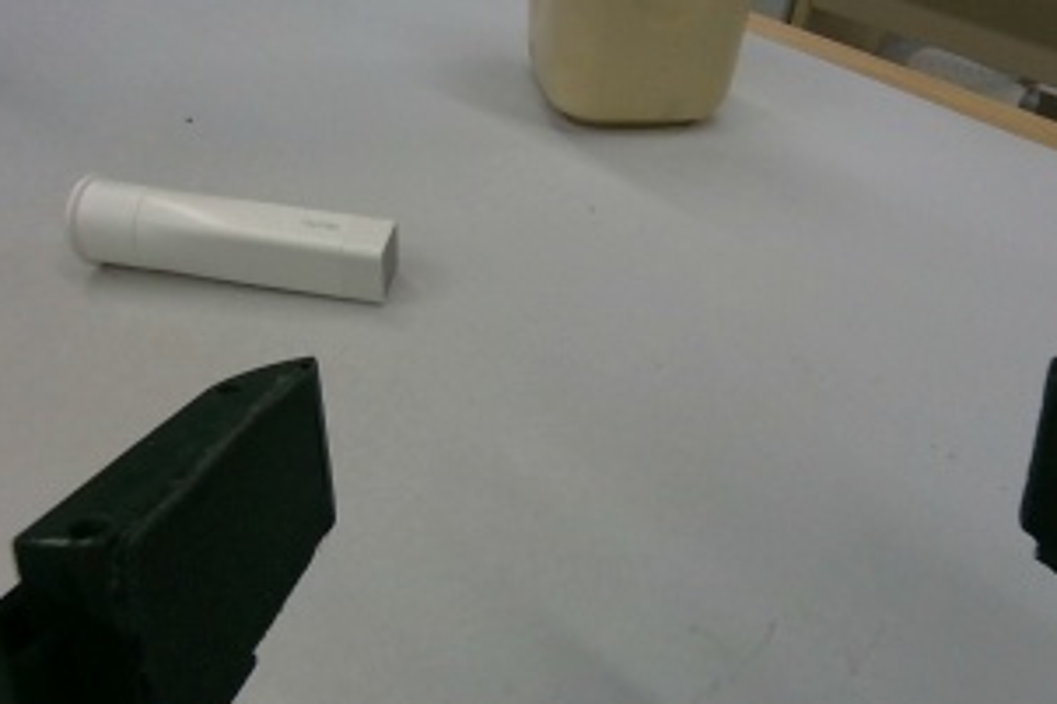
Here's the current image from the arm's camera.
- grip width for the white tube: 0.02 m
- the white tube long side: 0.09 m
- viewer distance to the white tube: 0.21 m
